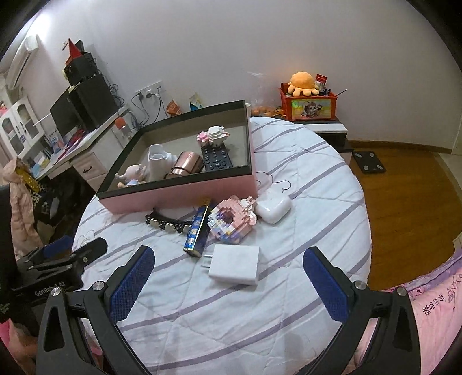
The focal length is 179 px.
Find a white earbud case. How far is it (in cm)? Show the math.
Position in the image: (273, 208)
Endpoints: (261, 194), (283, 216)
Span in pixels = √((283 - 261)² + (216 - 194)²) = 31 px
Real span ≈ 3.8 cm
Distance = focal length × real span / span in pixels = 179 × 3.8 / 31 = 21.9 cm
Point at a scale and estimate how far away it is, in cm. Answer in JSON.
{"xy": [370, 161], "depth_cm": 107.0}
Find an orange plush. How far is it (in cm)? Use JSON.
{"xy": [301, 84], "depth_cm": 78.2}
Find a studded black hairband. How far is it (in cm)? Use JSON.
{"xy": [167, 224], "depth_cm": 23.8}
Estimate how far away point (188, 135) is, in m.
0.41
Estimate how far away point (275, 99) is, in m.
1.03
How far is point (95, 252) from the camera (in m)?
0.13
